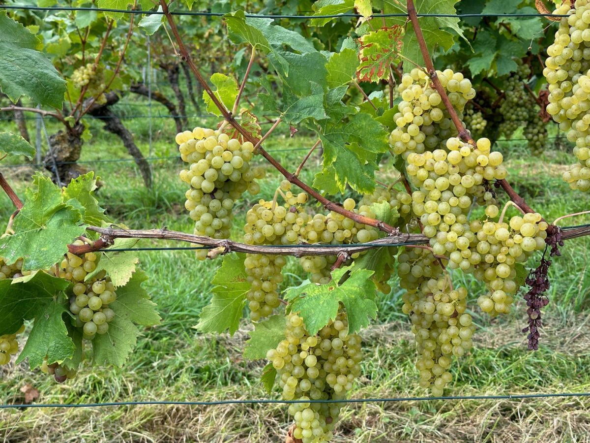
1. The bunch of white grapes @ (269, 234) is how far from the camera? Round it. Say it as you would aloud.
ninety-six centimetres
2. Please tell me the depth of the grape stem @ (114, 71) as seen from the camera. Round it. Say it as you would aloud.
two hundred twenty-five centimetres
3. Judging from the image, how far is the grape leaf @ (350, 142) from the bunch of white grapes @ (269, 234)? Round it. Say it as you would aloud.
fourteen centimetres
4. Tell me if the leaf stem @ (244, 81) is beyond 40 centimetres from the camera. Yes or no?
yes
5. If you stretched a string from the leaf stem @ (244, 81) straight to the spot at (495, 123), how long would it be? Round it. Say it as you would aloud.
one hundred eighteen centimetres
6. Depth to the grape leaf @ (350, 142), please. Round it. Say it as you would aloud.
ninety-eight centimetres
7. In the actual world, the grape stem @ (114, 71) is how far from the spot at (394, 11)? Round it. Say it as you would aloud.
one hundred forty-two centimetres
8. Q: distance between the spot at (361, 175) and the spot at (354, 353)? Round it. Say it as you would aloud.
twenty-one centimetres
